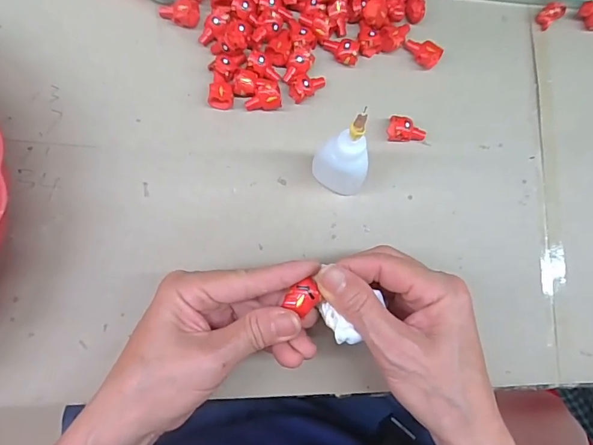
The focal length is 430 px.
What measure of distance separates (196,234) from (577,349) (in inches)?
10.87

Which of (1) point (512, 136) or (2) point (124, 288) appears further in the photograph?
(1) point (512, 136)

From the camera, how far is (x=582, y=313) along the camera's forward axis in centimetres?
30.6

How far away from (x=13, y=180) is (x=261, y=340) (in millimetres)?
193

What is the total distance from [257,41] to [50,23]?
0.143 meters

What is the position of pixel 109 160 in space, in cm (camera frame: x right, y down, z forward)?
(-12.5, -4.1, 29.1)

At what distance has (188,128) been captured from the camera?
0.299 metres

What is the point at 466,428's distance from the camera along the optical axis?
0.213 meters

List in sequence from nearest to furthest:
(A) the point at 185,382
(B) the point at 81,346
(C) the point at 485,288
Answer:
(A) the point at 185,382 → (B) the point at 81,346 → (C) the point at 485,288

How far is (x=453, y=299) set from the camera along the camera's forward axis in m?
0.227

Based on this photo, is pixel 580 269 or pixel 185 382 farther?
pixel 580 269

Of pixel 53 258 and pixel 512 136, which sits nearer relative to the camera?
pixel 53 258

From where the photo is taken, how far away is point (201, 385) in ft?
0.709

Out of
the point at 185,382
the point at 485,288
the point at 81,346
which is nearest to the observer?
the point at 185,382

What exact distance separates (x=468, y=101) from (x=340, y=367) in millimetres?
214

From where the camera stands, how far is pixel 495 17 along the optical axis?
1.094 feet

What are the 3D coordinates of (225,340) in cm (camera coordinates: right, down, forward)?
(-3.7, 6.1, 22.5)

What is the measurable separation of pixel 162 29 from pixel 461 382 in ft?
0.958

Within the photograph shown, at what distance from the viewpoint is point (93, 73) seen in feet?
0.976

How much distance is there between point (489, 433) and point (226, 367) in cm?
13.6

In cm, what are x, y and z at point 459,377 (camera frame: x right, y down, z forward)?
(8.1, 7.7, 21.4)

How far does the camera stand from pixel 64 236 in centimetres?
28.1

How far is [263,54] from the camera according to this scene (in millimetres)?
298
